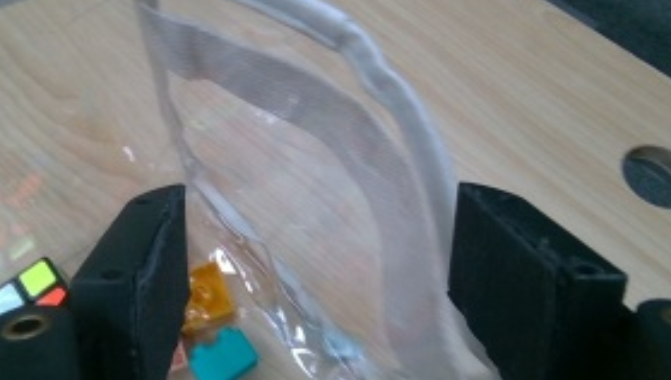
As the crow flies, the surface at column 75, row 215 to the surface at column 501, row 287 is 30.3 centimetres.
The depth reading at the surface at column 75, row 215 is 32.0 centimetres.
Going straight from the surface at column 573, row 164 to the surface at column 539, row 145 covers 2.5 centimetres.
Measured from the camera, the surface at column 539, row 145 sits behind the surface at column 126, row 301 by 31.5 centimetres.
